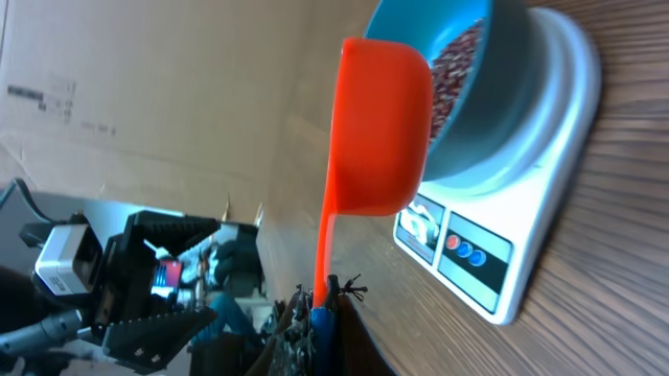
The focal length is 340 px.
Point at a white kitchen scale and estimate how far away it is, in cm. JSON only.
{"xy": [473, 225], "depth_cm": 25.8}
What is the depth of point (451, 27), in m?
0.28
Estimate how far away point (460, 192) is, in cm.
26.1
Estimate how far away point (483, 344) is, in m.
0.26
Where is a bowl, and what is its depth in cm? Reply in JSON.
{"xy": [423, 24], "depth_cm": 28.7}
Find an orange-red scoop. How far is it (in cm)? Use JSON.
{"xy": [382, 111], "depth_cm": 10.0}
